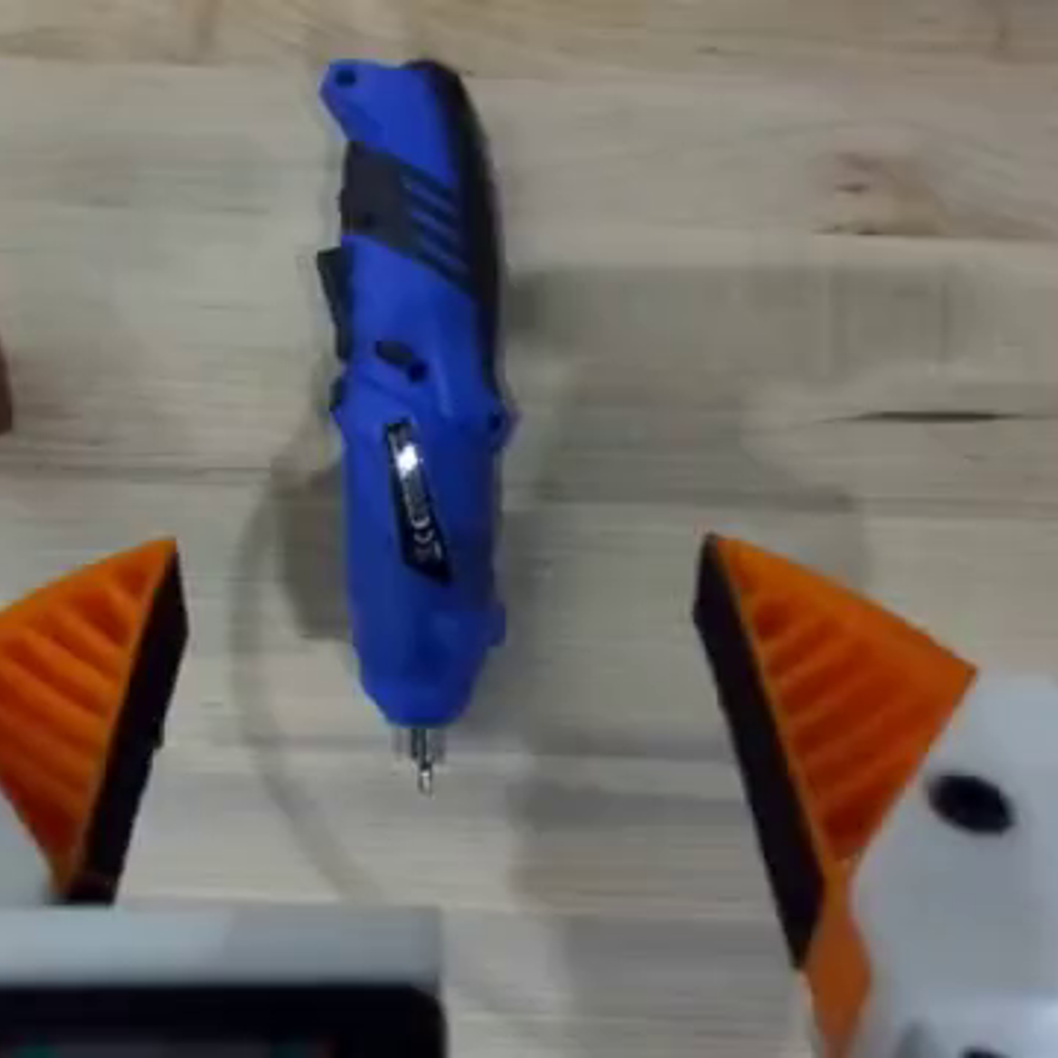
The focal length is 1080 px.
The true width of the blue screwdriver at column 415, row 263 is 5.3 cm.
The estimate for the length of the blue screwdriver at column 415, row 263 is 20.1 cm.
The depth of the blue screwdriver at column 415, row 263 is 31.6 cm.
